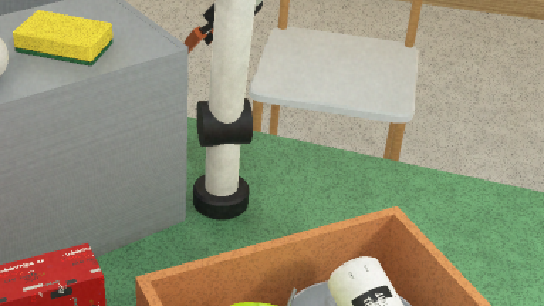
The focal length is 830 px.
Of the point at <262, 93> and the point at <144, 239>, which lies nearer to the camera?
(a) the point at <144, 239> (b) the point at <262, 93>
Answer:
(a) the point at <144, 239>
How far is the point at <144, 239> to the point at <83, 2>?
(a) 64cm (b) 20cm (c) 36cm
Answer:
(c) 36cm
At what distance from the camera does the point at <56, 160> appear?
(a) 205cm (b) 106cm (c) 396cm
Answer:
(b) 106cm
Please give distance of the point at <396, 264> from the point at <56, 160>.
(a) 74cm (b) 48cm
Answer:
(b) 48cm
What depth does the camera see the point at <63, 219> at?
(a) 112cm (b) 70cm
Answer:
(a) 112cm
I'd like the distance from the camera to the point at <396, 264>.
(a) 116cm (b) 184cm
Answer:
(a) 116cm
Is the point at <391, 246> less than 200cm from the camera?
(a) No (b) Yes
Answer:
(b) Yes
